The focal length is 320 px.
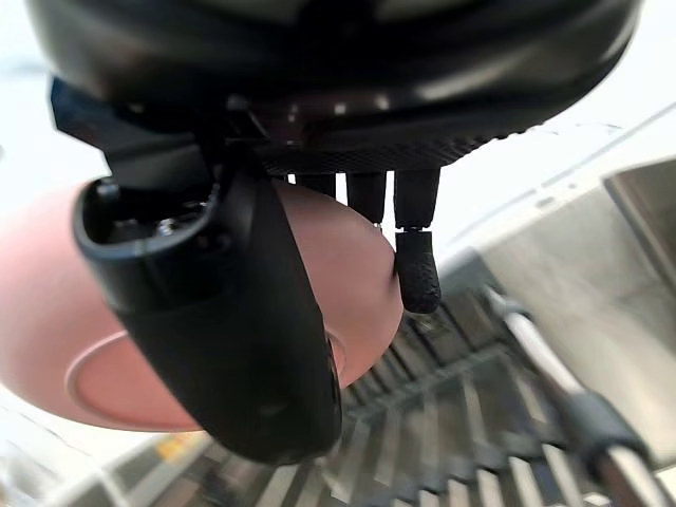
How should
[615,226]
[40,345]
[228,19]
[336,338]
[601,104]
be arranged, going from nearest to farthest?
[228,19] → [40,345] → [336,338] → [615,226] → [601,104]

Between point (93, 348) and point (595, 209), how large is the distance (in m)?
0.280

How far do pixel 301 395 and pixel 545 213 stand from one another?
0.235m

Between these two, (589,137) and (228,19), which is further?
(589,137)

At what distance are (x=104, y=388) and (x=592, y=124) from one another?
1.502ft

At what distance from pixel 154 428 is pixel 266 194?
118 millimetres

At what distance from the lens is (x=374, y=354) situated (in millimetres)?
143

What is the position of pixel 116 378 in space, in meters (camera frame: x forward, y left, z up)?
(0.102, 0.072, -0.038)

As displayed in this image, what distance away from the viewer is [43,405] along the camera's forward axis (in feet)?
0.321

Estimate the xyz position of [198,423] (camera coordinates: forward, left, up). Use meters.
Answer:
(0.062, 0.028, -0.032)

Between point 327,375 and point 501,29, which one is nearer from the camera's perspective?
point 501,29

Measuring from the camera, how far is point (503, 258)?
0.238 m

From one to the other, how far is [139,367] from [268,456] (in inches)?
2.39

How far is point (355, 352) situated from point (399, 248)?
0.152 feet

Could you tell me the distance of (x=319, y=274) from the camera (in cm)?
10.9

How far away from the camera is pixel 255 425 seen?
6.4 cm

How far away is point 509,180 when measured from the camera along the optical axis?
372mm

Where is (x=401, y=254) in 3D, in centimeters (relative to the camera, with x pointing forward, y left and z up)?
(12.6, -2.3, 0.2)

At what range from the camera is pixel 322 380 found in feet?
0.228

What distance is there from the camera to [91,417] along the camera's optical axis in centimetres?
10.5

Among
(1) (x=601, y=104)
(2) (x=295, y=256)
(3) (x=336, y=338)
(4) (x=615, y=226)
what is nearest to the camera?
(2) (x=295, y=256)

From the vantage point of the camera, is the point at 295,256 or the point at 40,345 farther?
the point at 40,345

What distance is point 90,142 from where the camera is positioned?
0.048 metres
